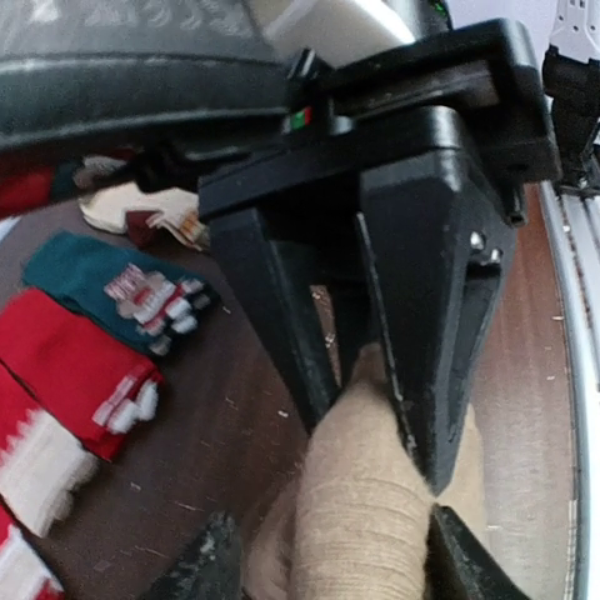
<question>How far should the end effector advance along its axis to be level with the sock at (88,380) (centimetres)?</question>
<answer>It's 18.0 cm.</answer>
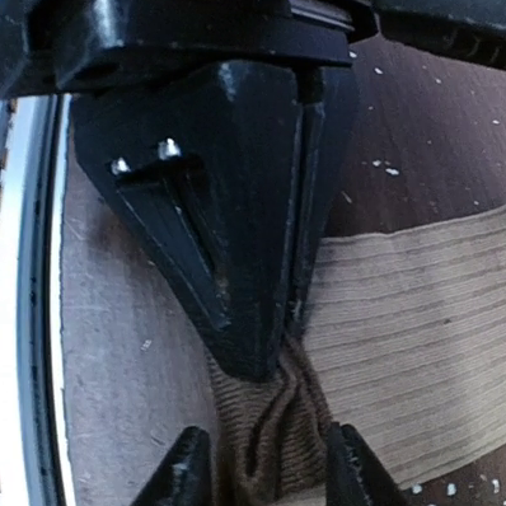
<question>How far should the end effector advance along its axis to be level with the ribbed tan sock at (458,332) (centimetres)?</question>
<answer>It's 4.2 cm.</answer>
